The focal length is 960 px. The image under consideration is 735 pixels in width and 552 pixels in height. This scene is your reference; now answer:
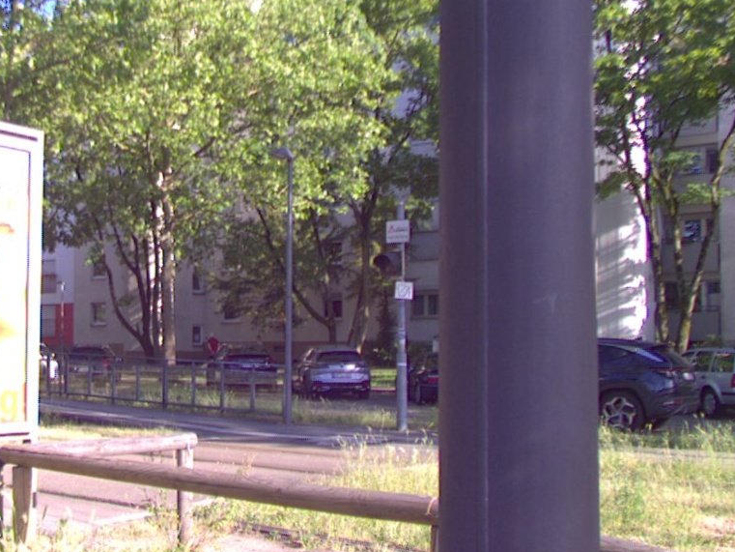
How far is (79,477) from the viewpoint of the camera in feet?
31.2

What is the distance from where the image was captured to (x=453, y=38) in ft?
7.21

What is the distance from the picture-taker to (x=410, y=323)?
4800cm

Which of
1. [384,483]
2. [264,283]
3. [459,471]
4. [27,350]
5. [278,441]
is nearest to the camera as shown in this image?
[27,350]

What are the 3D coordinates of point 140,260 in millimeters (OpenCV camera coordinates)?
(-10920, -756, 45492)

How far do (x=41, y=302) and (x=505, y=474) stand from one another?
622 cm

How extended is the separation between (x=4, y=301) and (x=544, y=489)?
5199 millimetres

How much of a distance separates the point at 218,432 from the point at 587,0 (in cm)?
1374

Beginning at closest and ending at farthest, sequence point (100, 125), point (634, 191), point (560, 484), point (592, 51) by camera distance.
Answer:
1. point (592, 51)
2. point (560, 484)
3. point (100, 125)
4. point (634, 191)

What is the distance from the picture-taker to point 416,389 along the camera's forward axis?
25.5 meters

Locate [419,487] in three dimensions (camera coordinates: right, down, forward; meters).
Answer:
(0.44, 1.86, 8.91)

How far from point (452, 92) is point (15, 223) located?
438cm

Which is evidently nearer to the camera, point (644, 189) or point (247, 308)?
point (644, 189)

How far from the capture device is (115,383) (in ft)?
61.4

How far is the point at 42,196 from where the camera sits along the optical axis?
611cm

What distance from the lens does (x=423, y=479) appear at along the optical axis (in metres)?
9.45

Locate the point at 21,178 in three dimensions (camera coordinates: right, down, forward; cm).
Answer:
(-220, -62, 591)

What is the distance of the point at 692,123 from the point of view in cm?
3535

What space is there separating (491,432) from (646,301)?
89.1 feet

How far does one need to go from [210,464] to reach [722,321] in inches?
1374

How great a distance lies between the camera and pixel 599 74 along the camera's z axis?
83.0 inches

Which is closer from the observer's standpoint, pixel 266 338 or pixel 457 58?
pixel 457 58
